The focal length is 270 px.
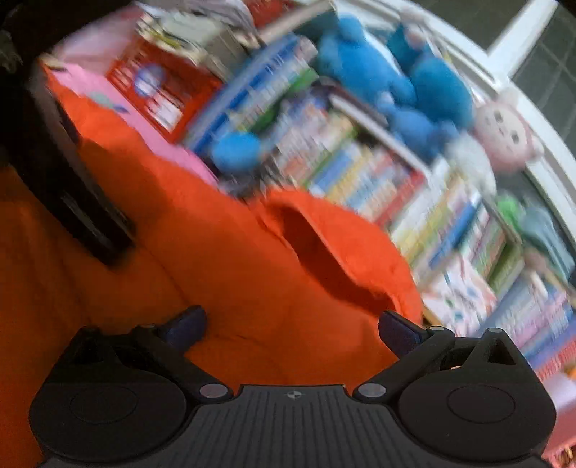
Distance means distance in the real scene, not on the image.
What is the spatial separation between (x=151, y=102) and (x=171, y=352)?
20.80 inches

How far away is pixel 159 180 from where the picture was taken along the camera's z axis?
190mm

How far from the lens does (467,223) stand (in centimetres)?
38.9

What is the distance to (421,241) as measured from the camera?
41.5cm

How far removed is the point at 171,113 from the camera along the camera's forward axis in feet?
1.335

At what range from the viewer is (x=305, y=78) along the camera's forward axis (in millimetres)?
379

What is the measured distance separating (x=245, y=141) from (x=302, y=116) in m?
0.103

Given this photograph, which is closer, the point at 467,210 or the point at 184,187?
the point at 184,187

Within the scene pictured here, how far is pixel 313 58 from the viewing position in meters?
0.375

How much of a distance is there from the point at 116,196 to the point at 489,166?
1.839ft

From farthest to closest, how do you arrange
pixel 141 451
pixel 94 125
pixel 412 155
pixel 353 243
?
1. pixel 412 155
2. pixel 353 243
3. pixel 94 125
4. pixel 141 451

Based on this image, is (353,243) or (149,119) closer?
(353,243)

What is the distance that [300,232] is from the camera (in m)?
0.287

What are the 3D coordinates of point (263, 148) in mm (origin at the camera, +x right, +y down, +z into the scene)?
(-49, -156, 403)

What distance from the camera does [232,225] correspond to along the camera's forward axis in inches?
8.05

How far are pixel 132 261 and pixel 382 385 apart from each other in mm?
134

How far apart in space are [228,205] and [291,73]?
290 millimetres

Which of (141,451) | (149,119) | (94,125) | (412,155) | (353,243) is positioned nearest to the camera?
(141,451)

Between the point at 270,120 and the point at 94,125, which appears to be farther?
the point at 270,120

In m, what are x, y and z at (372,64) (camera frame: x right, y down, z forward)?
(0.125, -0.295, 0.346)

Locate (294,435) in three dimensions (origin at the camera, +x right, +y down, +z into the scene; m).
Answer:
(0.000, 0.035, 0.042)

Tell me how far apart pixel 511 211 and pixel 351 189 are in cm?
31.9

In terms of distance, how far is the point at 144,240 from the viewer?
149 mm
